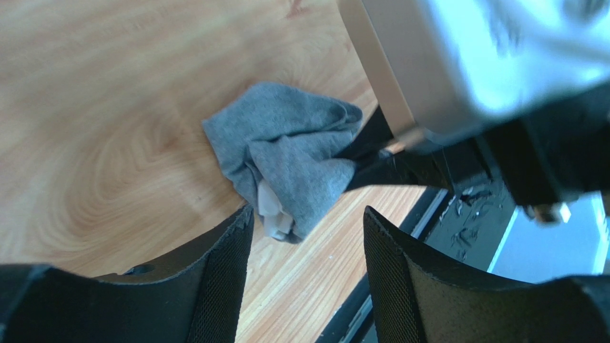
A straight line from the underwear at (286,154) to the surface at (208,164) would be 1.9 inches long.
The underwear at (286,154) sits 7.0 inches from the camera.
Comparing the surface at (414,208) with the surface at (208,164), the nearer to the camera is the surface at (208,164).
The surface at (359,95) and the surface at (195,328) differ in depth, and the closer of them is the surface at (195,328).
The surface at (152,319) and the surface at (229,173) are 5.2 inches apart.
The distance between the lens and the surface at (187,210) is 6.9 inches.
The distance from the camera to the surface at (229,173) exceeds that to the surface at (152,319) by 5.0 inches.
